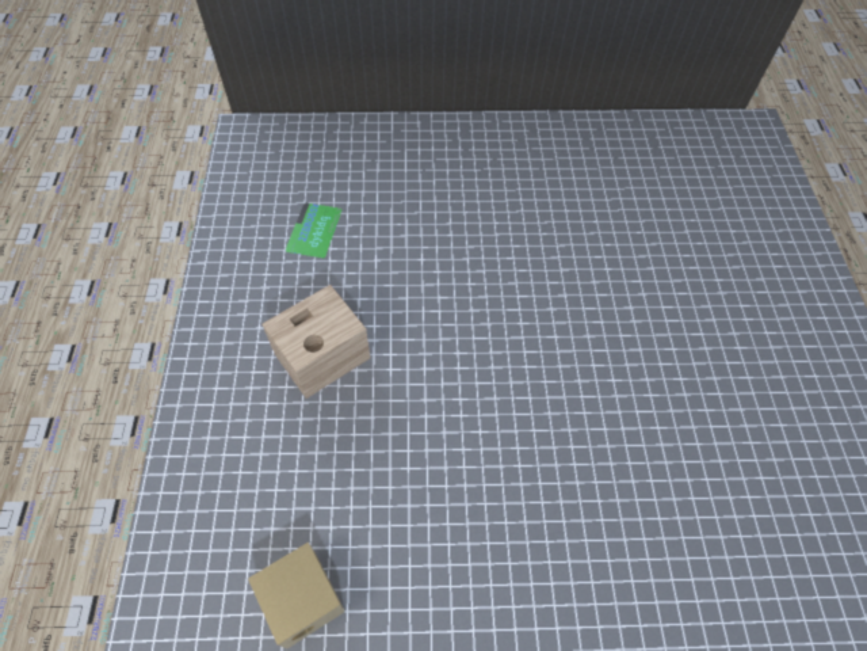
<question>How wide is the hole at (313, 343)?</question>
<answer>0.9 inches</answer>
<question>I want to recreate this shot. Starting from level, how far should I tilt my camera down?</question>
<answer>59°</answer>
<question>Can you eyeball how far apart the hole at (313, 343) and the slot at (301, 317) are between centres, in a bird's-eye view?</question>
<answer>1.4 inches</answer>
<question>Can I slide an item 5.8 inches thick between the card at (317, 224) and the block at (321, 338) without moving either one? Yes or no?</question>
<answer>no</answer>
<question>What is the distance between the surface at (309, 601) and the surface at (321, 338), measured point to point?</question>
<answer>10.3 inches</answer>
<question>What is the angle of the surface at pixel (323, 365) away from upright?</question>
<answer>0°</answer>
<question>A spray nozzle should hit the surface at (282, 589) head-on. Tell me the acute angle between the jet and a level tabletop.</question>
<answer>90°</answer>
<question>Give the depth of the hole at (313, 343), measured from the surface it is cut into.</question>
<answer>0.7 inches</answer>
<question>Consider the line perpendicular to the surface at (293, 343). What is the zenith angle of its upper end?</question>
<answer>0°</answer>
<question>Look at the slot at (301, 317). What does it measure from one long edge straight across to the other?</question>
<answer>0.5 inches</answer>
